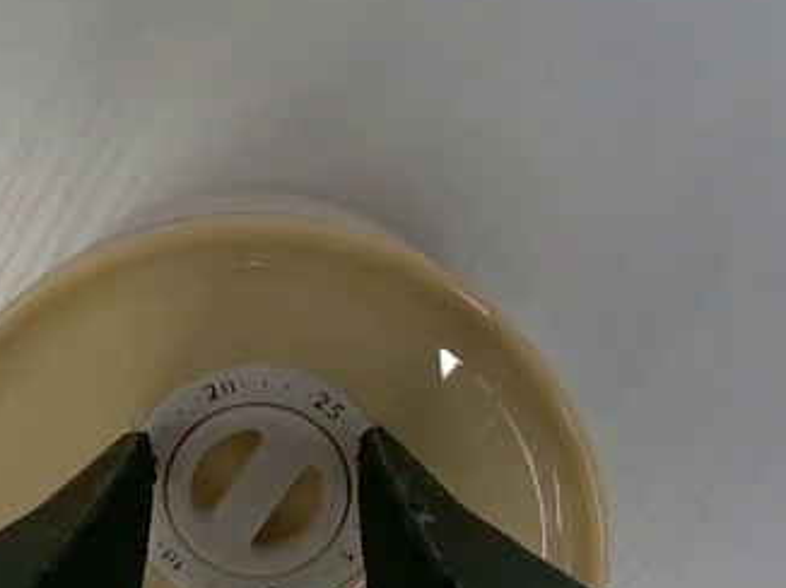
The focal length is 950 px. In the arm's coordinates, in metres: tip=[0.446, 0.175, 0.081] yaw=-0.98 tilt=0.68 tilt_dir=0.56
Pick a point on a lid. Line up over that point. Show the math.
Lid: pixel (251, 336)
Where the gripper would land: (246, 447)
Error right in the image ≈ 0.000 m
Error up in the image ≈ 0.020 m
Image right, in the arm's axes = (cos(yaw), sin(yaw)) = (cos(-0.98), sin(-0.98)) = (0.557, -0.830)
Image up, in the arm's axes = (-sin(yaw), cos(yaw)) = (0.830, 0.557)
Move = error right × image right + error up × image up = 0.000 × (0.557, -0.830) + 0.020 × (0.830, 0.557) = (0.017, 0.011) m
Goal = tip + move = (0.446, 0.175) + (0.017, 0.011) = (0.463, 0.186) m
Length of the move = √(0.017² + 0.011²) = 0.02025 m
Lined up before moving (within 0.02 m)? 0.02025 ≥ 0.02, so no
